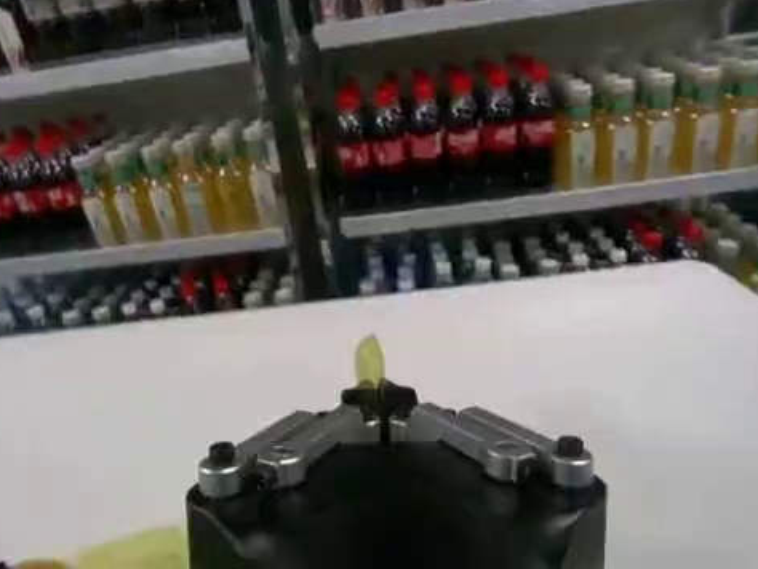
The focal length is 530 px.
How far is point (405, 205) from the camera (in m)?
1.063
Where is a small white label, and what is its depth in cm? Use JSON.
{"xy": [706, 136], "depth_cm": 97.7}
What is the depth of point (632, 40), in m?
1.220
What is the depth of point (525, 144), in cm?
101.4
